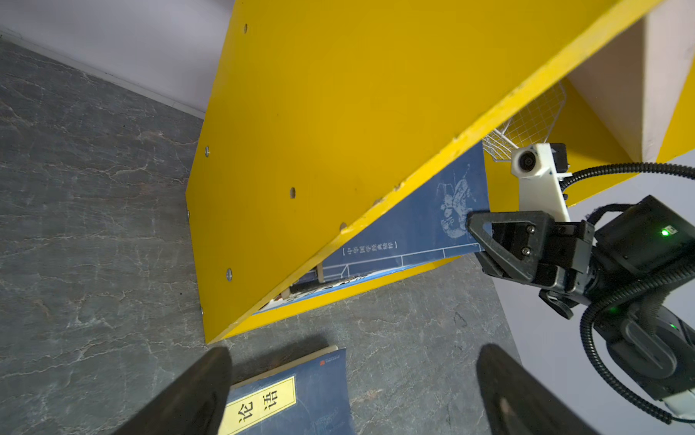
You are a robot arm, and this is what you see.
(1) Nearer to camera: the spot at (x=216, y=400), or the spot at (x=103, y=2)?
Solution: The spot at (x=216, y=400)
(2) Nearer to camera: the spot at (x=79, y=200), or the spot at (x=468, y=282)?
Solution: The spot at (x=79, y=200)
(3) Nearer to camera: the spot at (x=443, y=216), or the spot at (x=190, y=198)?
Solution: The spot at (x=443, y=216)
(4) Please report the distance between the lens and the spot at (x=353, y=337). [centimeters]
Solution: 44 cm
